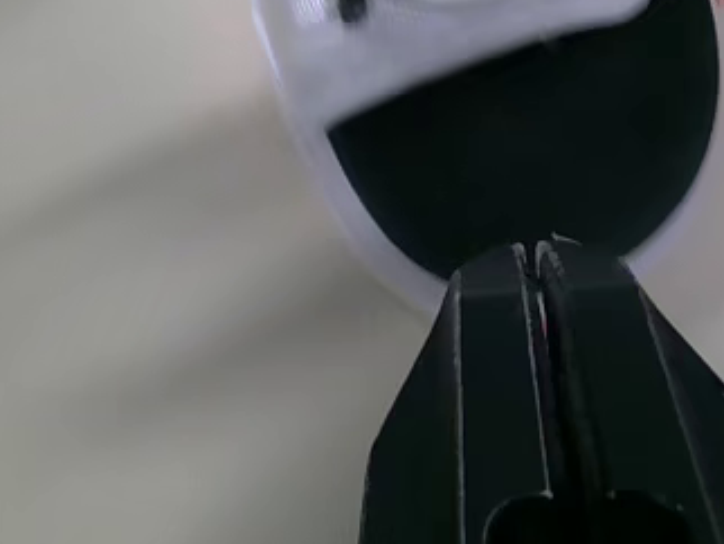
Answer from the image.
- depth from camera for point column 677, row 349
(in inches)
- That's 2.8 in.
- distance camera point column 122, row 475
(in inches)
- I'd estimate 6.4 in.
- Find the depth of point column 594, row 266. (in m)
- That's 0.080 m.
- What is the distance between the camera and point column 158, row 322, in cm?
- About 17.2 cm from the camera.
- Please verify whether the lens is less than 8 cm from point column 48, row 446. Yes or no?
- No.
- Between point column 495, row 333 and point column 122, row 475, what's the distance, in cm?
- 10.8 cm
